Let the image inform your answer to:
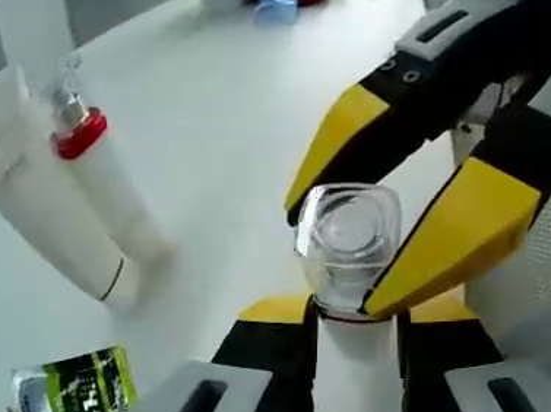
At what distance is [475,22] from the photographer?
79 mm

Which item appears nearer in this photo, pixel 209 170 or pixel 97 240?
pixel 97 240

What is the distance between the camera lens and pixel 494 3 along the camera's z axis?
7.7cm

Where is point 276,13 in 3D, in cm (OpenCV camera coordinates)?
(-1.6, -44.3, 62.6)

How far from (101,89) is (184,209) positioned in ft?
1.383

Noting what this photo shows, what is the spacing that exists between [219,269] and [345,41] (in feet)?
1.602

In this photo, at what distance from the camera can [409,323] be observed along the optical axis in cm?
8.3

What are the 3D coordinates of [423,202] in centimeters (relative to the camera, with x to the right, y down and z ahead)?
(12.7, -0.1, 24.7)

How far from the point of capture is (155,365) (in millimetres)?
189

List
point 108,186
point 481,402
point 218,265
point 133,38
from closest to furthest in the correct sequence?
point 481,402 → point 108,186 → point 218,265 → point 133,38

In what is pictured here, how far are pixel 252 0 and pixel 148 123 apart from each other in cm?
67.4

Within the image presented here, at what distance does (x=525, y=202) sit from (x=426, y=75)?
53 millimetres

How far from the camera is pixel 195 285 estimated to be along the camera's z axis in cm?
22.9

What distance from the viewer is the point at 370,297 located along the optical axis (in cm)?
7.1

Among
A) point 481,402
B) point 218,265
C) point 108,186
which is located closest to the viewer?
point 481,402

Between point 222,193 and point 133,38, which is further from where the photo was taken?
point 133,38

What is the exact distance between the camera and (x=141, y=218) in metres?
0.215

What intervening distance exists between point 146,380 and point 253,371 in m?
0.163

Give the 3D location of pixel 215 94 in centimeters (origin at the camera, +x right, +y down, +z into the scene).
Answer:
(-9.2, -15.7, 42.5)

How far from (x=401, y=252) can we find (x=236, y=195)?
22.8 cm

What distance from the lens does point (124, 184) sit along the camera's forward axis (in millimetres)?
194

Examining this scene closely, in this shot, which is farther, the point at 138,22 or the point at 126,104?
the point at 138,22

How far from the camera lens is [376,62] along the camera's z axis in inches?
17.51
